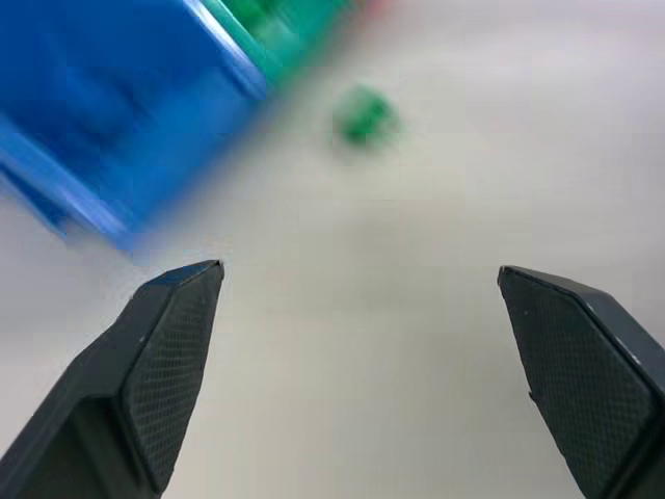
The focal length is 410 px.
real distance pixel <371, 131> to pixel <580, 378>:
7 inches
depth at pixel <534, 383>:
3 inches
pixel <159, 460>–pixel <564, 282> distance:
3 inches
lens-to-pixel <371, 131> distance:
9 inches
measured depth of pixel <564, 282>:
3 inches
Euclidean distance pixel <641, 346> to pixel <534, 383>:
1 inch
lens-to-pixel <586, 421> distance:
3 inches
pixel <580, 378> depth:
3 inches
